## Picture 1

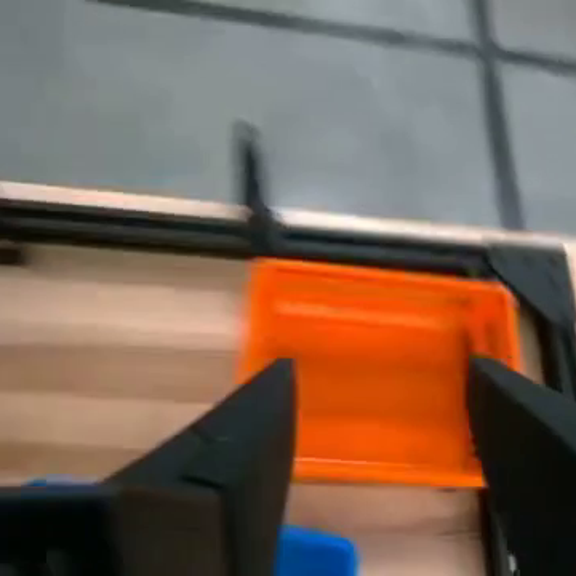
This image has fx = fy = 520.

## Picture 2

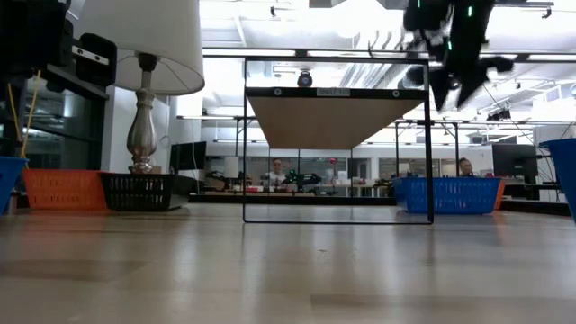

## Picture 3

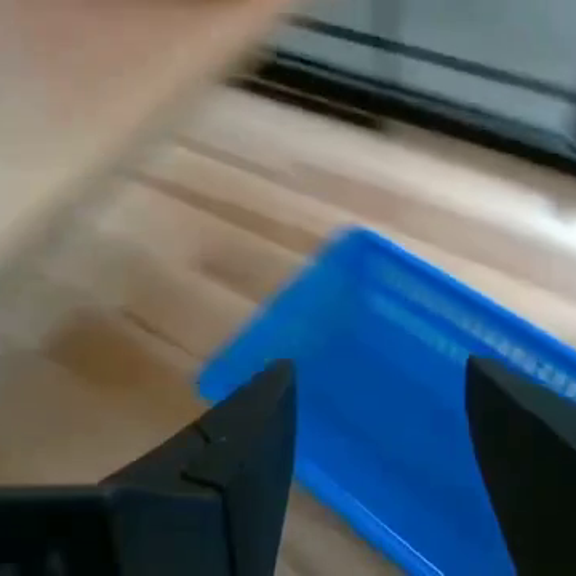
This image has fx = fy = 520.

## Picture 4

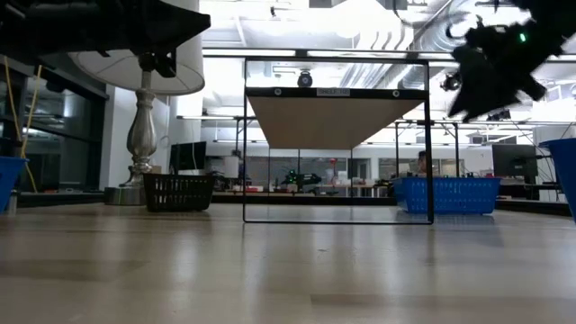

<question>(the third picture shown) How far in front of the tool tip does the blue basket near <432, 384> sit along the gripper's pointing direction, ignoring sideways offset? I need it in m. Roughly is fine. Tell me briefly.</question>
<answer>About 0.15 metres, forward only.</answer>
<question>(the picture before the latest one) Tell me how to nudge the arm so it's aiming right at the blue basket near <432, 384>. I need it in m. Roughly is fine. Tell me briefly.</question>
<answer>Shift it 0.04 metres right and 0.09 metres down.</answer>
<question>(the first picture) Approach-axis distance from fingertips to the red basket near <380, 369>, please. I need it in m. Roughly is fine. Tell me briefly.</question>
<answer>0.19 metres more.</answer>
